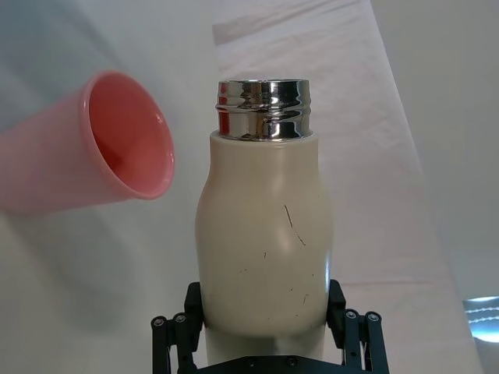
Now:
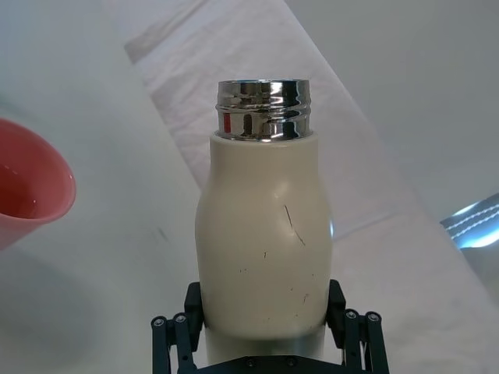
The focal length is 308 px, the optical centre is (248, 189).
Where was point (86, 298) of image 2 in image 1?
[127, 272]
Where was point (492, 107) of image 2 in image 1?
out of view
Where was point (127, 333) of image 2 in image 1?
[151, 319]
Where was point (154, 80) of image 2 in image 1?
[228, 69]
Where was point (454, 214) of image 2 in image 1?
[476, 299]
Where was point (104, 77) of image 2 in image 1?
[191, 54]
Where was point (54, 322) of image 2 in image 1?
[97, 289]
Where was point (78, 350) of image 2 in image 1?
[109, 324]
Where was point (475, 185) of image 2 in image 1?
out of view
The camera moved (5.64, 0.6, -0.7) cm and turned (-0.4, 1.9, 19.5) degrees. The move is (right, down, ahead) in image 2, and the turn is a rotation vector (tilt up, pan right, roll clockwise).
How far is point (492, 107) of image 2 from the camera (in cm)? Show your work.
Match in image 1: out of view, so can't triangulate
Estimated depth ≈ 67.5 cm
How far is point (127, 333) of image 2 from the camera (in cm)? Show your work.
Match in image 1: (151, 319)
Lens distortion: small
Corrected for the turn = (151, 319) rotated by (0.4, -1.9, -19.5) degrees = (189, 344)
Shift in x = 189 - 127 = 62 px
Pixels from centre = 189 - 248 = -59 px
Depth = (focal length · move right - pixels from centre · move ahead) / shift = (308 · 5.64 - (-59) · (-0.7)) / 62 = (1737.12 - 41.3) / 62 = 1695.82 / 62 = 27.4 cm
